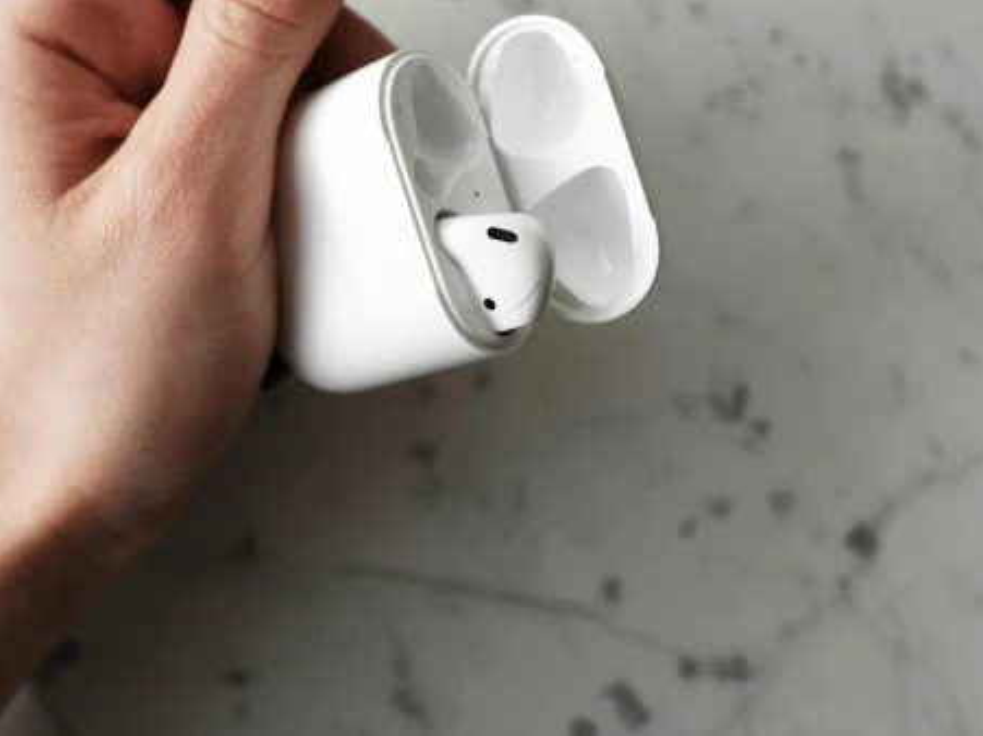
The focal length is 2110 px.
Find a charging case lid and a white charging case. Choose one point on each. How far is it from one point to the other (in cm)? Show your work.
Charging case lid: at (567, 162), depth ~ 29.0 cm
White charging case: at (443, 168), depth ~ 28.9 cm
Difference across the image ~ 1.7 cm
Depth difference = 29.0 - 28.9 = 0.1 cm
Total distance = sqrt(difference across the image**2 + depth difference**2) = sqrt(1.7**2 + 0.1**2) = 1.7 cm
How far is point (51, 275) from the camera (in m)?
0.294
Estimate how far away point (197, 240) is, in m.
0.286
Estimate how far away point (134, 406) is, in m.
0.294
